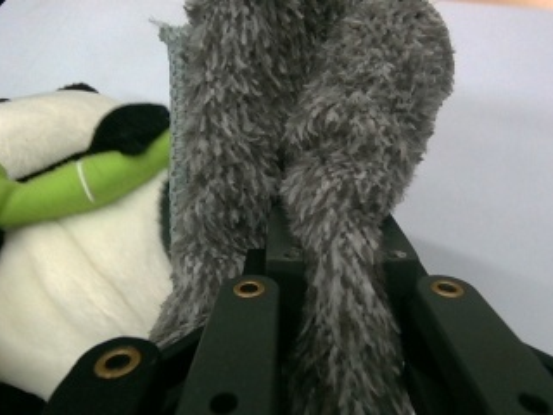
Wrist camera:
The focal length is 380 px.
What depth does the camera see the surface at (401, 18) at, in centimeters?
About 8.9 cm.
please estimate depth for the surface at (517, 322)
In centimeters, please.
About 16.6 cm.
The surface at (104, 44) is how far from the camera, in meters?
About 0.372 m.
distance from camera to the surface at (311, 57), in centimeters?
About 9.9 cm.
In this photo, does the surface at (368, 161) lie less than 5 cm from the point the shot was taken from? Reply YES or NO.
NO.
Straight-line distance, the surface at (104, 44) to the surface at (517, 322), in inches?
About 16.0 in.
